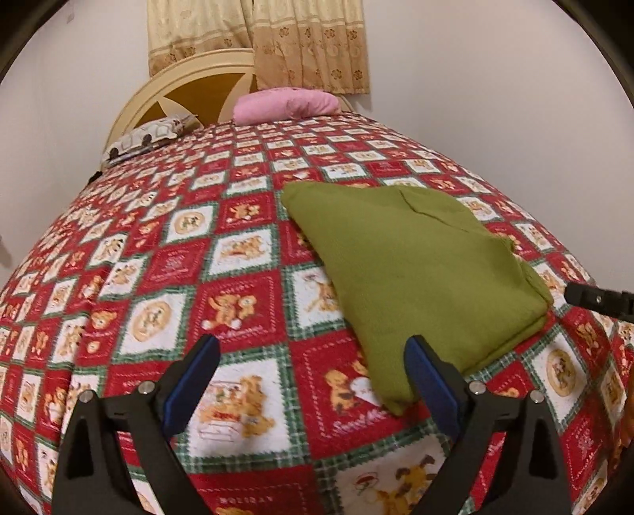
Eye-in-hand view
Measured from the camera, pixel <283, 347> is 7 in away.
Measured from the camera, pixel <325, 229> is 9 in away.
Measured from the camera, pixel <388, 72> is 51 in away.
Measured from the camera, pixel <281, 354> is 7 in away.
